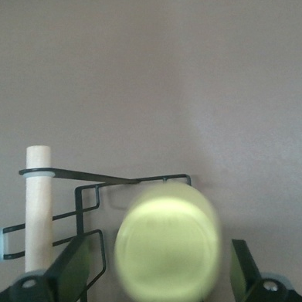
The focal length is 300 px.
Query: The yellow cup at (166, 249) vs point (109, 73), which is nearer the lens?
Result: The yellow cup at (166, 249)
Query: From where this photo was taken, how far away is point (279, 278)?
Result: Approx. 28.8 centimetres
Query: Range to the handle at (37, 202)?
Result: Approx. 17.0 centimetres
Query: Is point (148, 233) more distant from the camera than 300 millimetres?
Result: No
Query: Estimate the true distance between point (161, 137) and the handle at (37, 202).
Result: Approx. 19.2 centimetres
